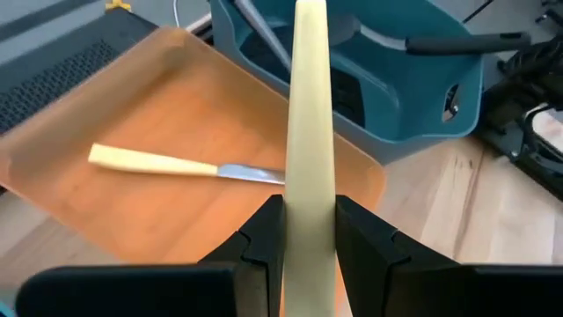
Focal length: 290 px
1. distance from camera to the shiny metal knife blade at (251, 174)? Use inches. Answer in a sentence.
The shiny metal knife blade at (251, 174) lies at roughly 11.6 in from the camera.
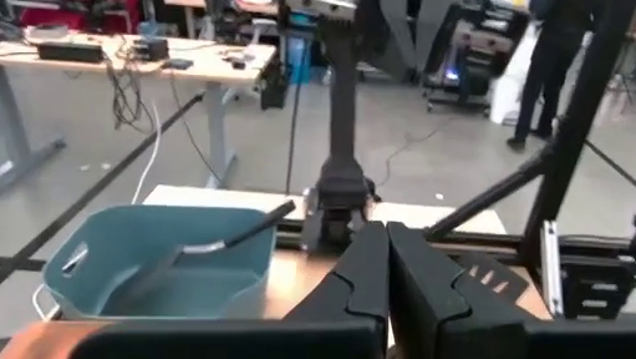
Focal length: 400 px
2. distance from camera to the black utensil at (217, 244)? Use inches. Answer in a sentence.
The black utensil at (217, 244) lies at roughly 24.0 in from the camera.
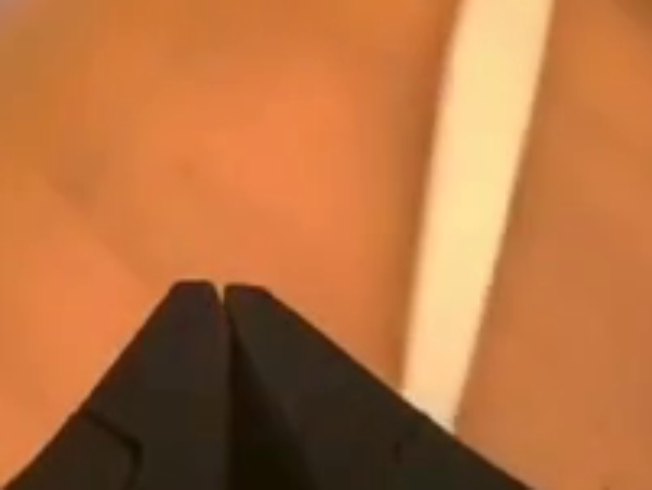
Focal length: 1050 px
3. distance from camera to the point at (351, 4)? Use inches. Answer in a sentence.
The point at (351, 4) lies at roughly 9.4 in from the camera.
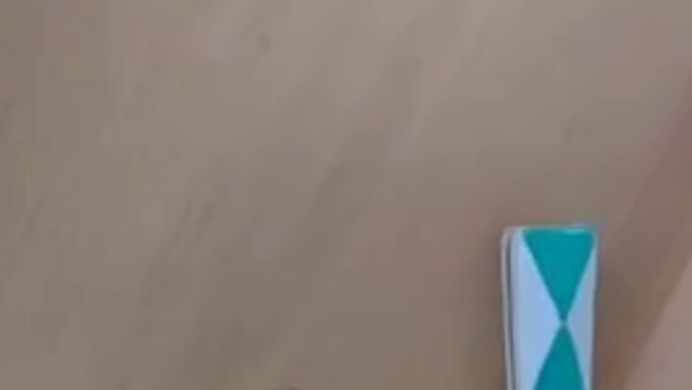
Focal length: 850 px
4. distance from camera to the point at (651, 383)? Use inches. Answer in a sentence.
The point at (651, 383) lies at roughly 5.8 in from the camera.
